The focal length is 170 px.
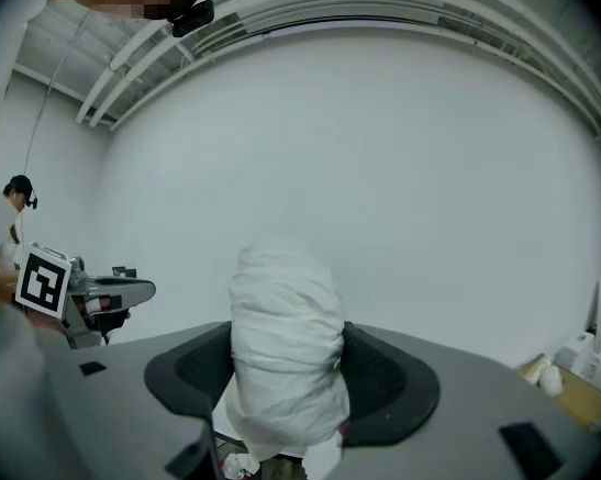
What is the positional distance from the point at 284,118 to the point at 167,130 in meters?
0.811

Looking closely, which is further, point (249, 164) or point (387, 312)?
point (249, 164)

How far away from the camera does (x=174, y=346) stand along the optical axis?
0.192ft

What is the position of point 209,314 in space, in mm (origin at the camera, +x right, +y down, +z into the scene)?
(-386, 323, 615)

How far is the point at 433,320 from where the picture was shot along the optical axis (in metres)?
0.466

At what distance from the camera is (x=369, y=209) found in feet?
1.722

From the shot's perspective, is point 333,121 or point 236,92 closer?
point 333,121

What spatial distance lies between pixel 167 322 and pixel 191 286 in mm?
313

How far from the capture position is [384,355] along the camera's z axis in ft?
0.208

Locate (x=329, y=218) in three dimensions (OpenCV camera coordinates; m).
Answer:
(0.095, -0.073, 0.547)

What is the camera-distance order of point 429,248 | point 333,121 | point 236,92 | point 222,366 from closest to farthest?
point 222,366
point 429,248
point 333,121
point 236,92

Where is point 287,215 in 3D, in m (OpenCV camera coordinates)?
(-0.046, -0.084, 0.572)

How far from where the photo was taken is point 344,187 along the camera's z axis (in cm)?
54.3

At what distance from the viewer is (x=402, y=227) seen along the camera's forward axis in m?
0.503

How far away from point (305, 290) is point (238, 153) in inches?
28.09

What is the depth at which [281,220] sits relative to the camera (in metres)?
0.575

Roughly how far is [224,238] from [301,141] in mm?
484

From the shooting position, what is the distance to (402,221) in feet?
1.655

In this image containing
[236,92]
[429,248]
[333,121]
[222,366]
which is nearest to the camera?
[222,366]

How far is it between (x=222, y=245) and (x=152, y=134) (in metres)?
1.075

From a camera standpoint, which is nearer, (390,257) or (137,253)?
(390,257)

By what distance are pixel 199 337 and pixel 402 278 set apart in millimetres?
579

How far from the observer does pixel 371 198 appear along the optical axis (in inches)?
20.69
